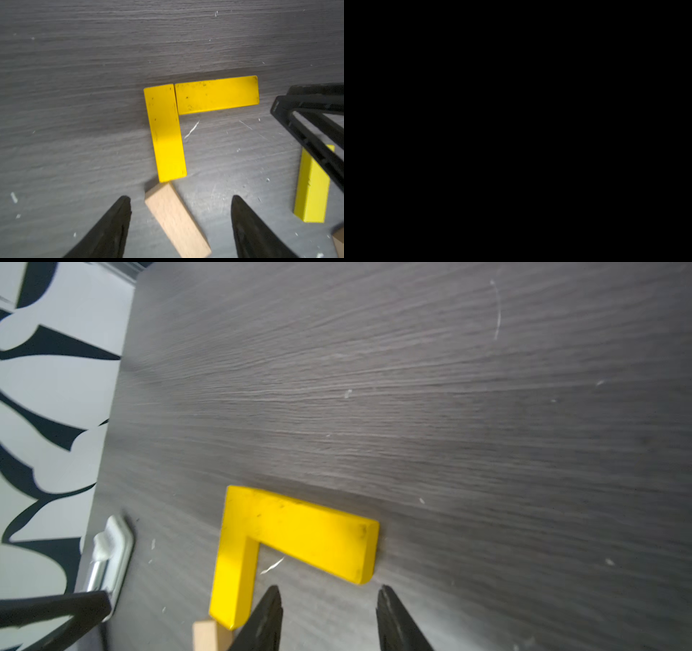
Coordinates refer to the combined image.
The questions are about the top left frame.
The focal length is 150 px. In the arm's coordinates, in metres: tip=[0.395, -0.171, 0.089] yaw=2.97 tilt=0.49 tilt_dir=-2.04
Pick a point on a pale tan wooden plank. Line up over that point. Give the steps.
Pale tan wooden plank: pixel (176, 221)
Where the gripper would land: (168, 173)
Offset right in the image ≈ 0.009 m
Offset up in the image ≈ -0.047 m
Image right, in the arm's axes = (cos(yaw), sin(yaw)) = (cos(2.97), sin(2.97)) = (-0.985, 0.171)
Image up, in the arm's axes = (-sin(yaw), cos(yaw)) = (-0.171, -0.985)
Move = offset right × image right + offset up × image up = 0.009 × (-0.985, 0.171) + (-0.047) × (-0.171, -0.985) = (-0.001, 0.048) m
New position = tip + move = (0.395, -0.171) + (-0.001, 0.048) = (0.394, -0.123) m
Distance to move = √((-0.001)² + 0.048²) = 0.048 m
Lined up already (within 0.02 m)? 0.048 ≥ 0.02, so no
